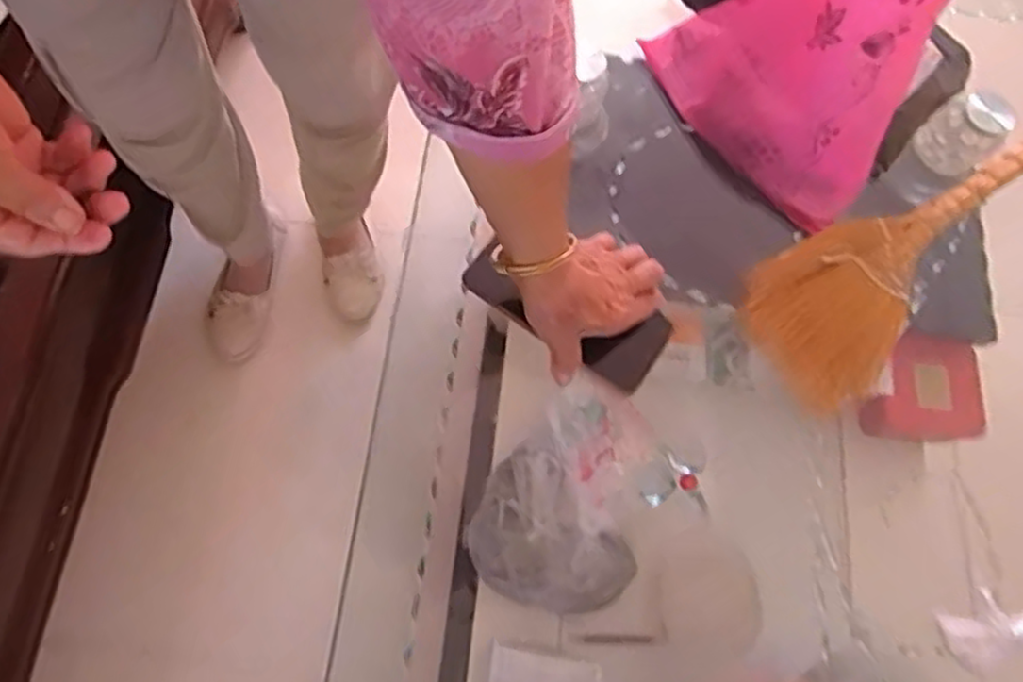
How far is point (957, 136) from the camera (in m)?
0.685
